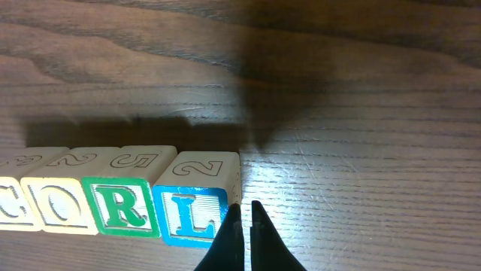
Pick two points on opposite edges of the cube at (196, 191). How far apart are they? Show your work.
Real size ≈ 4.0 cm
Edge pixels: (196, 152), (196, 246)
Size in pixels = 246 - 152 = 94 px
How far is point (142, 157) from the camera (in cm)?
11.0
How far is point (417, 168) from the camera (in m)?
0.106
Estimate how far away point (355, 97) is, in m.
0.099
